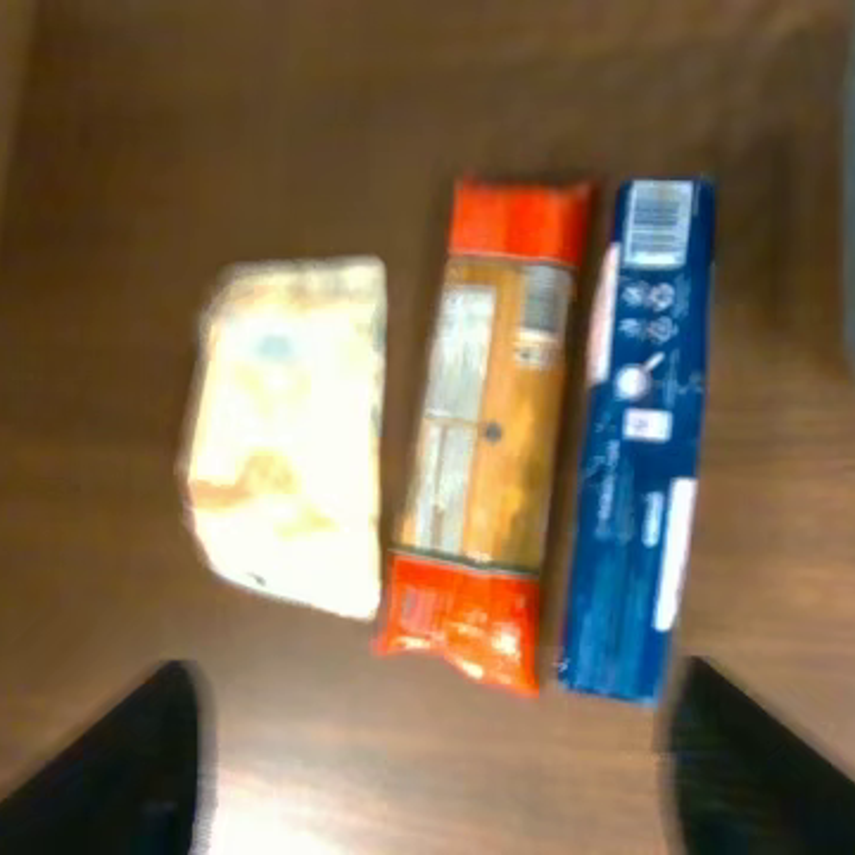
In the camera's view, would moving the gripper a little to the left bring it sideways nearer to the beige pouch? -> Yes
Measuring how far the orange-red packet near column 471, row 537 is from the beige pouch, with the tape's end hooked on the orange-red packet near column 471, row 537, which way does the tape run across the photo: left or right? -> Left
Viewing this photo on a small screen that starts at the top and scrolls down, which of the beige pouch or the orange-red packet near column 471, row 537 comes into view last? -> The orange-red packet
